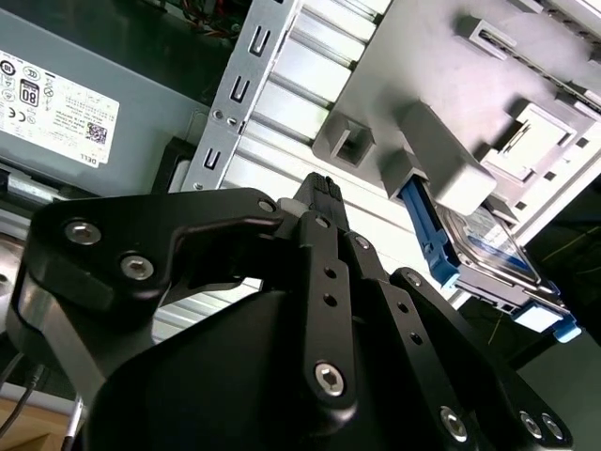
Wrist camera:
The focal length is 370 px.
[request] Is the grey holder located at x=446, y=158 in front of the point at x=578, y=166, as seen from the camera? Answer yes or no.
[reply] Yes
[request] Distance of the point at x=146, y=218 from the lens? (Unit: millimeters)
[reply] Approximately 85 mm
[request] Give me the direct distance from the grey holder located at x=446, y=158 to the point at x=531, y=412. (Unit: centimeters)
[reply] Approximately 18.2 cm
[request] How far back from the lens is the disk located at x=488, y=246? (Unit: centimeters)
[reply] Approximately 28.0 cm
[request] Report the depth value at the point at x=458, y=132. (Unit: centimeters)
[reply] Approximately 34.5 cm
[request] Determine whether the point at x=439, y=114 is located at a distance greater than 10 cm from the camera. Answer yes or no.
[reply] Yes
